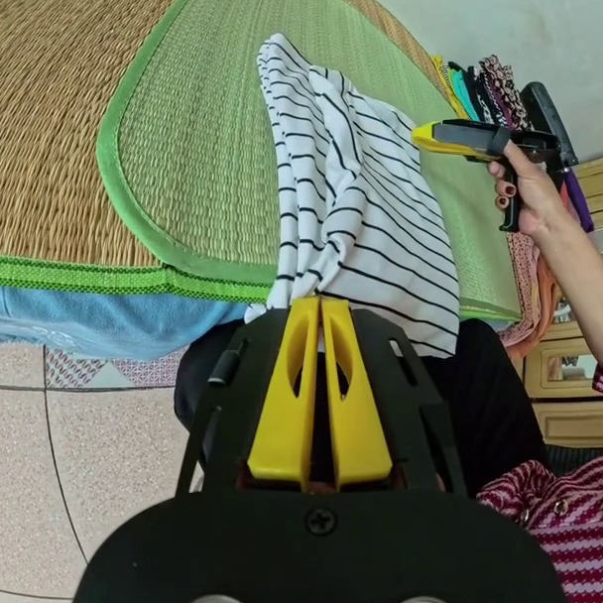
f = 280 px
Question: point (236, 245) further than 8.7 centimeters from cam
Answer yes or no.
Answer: Yes

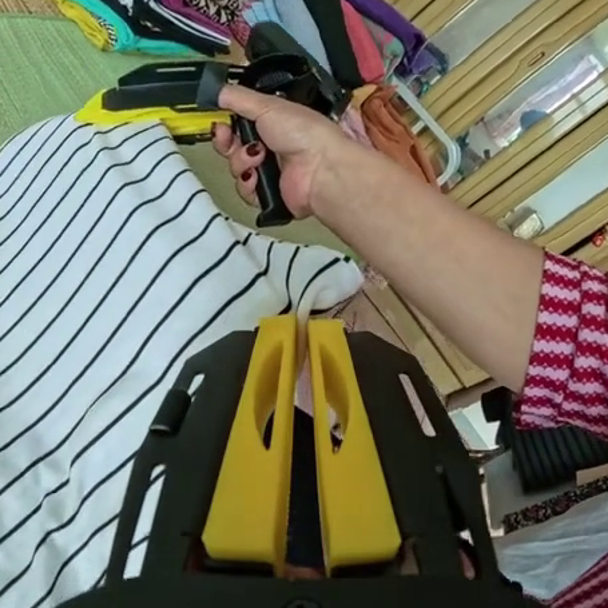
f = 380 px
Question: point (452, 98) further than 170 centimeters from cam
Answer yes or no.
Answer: No

